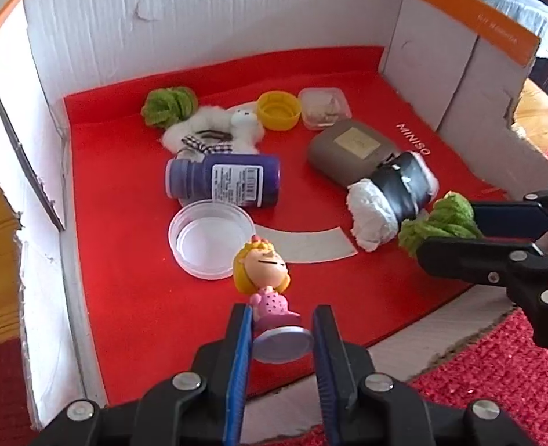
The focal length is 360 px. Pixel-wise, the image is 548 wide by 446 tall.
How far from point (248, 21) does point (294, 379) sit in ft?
0.718

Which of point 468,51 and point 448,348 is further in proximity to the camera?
point 468,51

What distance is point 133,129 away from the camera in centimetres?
21.8

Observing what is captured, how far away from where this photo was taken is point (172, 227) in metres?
0.168

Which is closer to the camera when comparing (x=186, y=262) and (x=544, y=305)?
(x=544, y=305)

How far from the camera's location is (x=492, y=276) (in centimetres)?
12.0

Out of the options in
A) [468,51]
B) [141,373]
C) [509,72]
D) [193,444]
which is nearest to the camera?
[193,444]

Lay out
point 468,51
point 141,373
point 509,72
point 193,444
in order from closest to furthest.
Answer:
point 193,444 → point 141,373 → point 509,72 → point 468,51

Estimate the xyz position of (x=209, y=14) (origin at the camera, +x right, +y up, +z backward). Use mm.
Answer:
(-43, 136, -201)

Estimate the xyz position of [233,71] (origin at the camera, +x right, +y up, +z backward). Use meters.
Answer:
(-0.029, 0.108, -0.238)

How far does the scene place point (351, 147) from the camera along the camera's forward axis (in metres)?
0.203

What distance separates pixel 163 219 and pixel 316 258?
0.081 m

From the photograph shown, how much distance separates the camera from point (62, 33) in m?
0.162

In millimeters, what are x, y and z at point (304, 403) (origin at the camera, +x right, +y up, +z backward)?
(10, -63, -112)

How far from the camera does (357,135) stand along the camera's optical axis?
0.691 ft

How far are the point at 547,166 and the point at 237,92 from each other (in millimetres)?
220

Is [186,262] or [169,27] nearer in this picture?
[186,262]

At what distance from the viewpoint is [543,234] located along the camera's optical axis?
139 mm

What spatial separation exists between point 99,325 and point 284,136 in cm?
16.0

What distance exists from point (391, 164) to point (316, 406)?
0.130 meters

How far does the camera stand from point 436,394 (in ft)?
0.459

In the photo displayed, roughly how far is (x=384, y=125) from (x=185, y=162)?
0.495 feet

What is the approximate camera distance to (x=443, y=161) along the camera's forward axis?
229 mm
